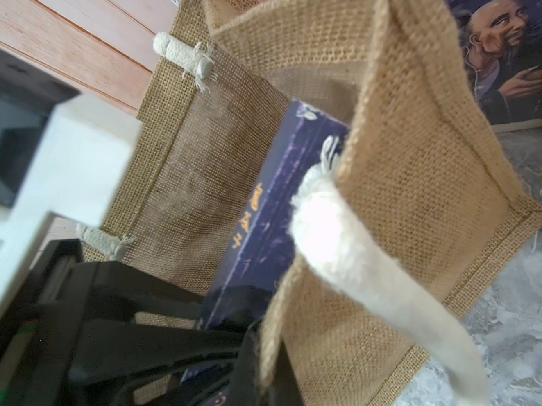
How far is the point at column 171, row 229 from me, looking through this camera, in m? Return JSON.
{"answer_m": 0.226}
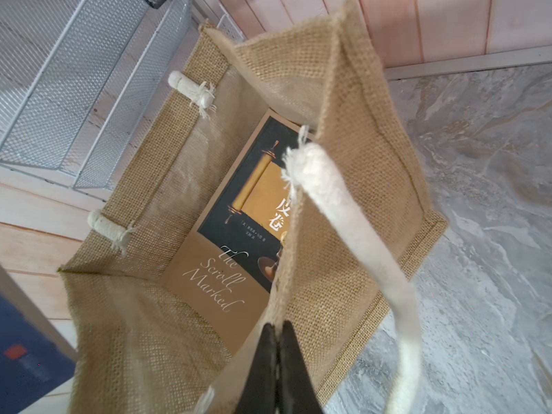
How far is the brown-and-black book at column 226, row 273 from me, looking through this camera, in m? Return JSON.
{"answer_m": 0.237}
